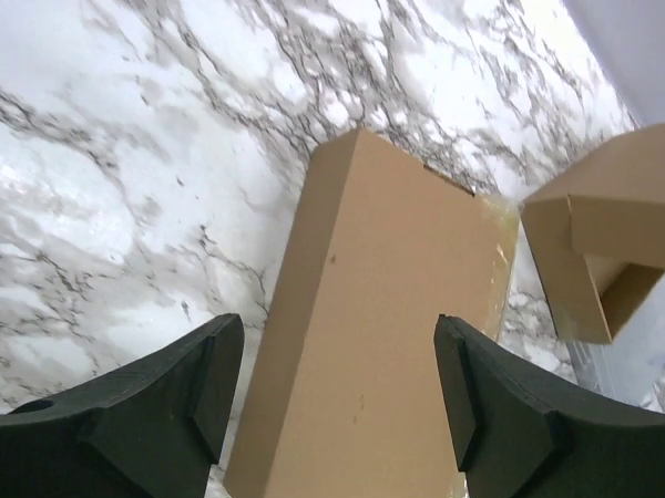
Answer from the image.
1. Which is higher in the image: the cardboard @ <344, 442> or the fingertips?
the fingertips
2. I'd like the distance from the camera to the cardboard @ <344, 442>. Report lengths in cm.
about 28.4 cm
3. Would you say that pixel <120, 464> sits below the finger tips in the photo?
yes
